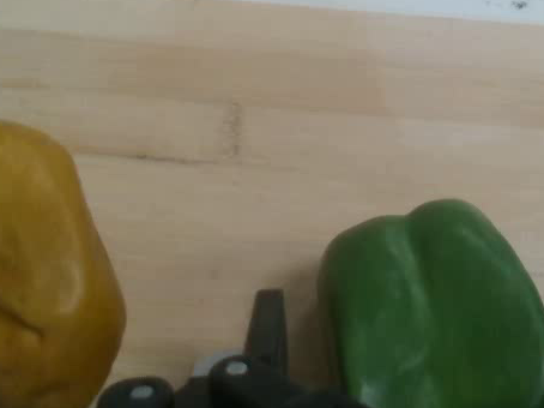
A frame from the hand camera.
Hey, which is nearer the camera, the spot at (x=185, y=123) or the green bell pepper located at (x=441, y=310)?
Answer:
The green bell pepper located at (x=441, y=310).
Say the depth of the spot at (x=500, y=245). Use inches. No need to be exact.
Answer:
8 in.
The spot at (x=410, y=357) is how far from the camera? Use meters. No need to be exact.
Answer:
0.19 m.
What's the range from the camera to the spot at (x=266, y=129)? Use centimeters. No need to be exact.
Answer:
28 cm.
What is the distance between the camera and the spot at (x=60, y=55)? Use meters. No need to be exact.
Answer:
0.28 m.
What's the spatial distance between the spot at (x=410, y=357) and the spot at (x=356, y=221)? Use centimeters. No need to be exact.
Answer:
9 cm.
